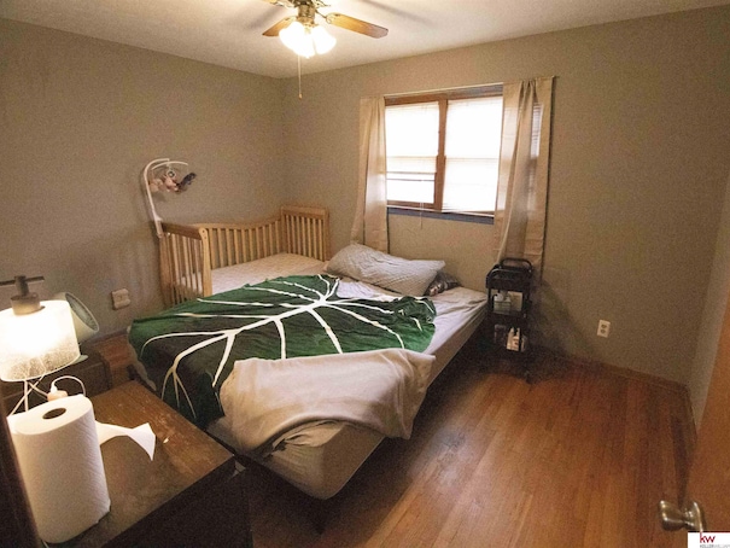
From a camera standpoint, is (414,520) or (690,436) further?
(690,436)

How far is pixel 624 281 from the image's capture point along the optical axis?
2599mm

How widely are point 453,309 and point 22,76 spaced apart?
10.6ft

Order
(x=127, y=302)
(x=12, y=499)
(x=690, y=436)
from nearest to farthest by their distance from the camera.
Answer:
1. (x=12, y=499)
2. (x=690, y=436)
3. (x=127, y=302)

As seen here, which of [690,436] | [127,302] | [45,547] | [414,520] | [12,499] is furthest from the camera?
[127,302]

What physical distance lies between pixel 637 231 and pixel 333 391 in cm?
217

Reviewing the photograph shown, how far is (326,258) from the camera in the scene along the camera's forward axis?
13.2 feet

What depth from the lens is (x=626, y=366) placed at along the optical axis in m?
2.70

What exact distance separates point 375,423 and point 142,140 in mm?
2878

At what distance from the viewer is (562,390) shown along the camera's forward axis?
2568 millimetres

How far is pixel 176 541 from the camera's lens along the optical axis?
97 centimetres

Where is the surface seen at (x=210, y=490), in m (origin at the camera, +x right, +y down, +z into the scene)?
(-0.41, 0.58, 1.04)

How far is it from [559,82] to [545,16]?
446mm

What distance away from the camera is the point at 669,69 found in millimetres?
2256

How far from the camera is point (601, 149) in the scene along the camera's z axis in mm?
2528

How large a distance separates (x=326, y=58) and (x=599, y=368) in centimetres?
317

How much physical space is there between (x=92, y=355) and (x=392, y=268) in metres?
2.04

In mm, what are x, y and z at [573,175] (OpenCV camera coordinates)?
(1400, -660, 2652)

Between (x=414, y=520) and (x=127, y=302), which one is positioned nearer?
(x=414, y=520)

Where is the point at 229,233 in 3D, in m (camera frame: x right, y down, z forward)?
(-1.31, -0.39, 3.77)

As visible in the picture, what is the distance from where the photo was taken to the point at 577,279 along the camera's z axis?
2766mm

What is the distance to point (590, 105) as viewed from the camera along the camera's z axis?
2.52 metres
